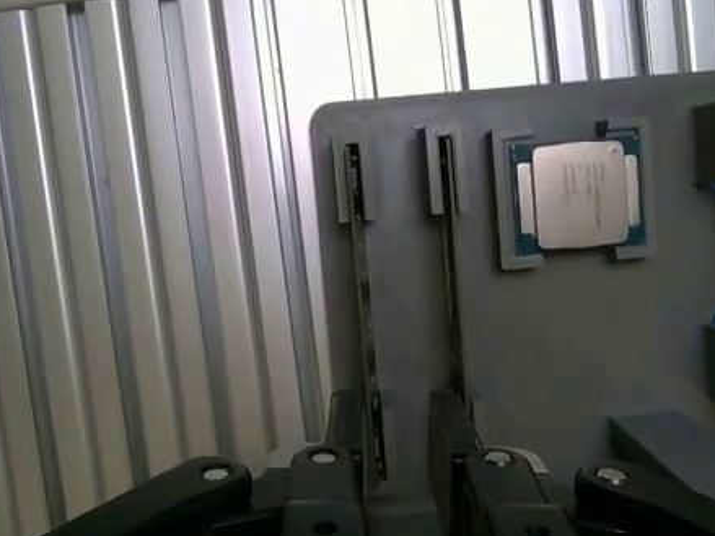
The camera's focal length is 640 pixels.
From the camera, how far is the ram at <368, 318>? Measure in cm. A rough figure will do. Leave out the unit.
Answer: 27
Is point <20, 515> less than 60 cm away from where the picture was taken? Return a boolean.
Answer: True
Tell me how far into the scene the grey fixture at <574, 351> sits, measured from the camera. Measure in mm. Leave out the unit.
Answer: 278
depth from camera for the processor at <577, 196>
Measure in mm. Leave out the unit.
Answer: 258
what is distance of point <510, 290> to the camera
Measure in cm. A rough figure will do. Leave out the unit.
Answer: 27
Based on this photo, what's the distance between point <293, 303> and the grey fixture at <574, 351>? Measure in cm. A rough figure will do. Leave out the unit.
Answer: 12
